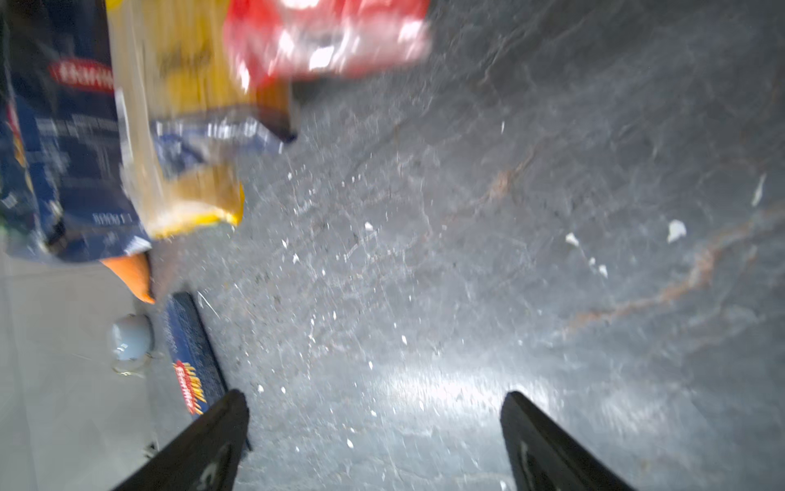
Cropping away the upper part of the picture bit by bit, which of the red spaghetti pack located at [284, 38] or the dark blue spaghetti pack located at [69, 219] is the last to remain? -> the dark blue spaghetti pack
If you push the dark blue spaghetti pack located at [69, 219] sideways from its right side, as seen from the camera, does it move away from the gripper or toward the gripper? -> away from the gripper
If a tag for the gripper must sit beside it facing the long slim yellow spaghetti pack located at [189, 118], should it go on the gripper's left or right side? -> left
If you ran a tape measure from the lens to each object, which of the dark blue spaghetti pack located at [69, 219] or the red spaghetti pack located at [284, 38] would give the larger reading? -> the dark blue spaghetti pack
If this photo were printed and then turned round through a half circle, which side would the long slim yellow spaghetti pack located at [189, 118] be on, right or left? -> right
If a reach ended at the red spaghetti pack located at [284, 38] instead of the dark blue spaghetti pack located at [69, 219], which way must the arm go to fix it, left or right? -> left
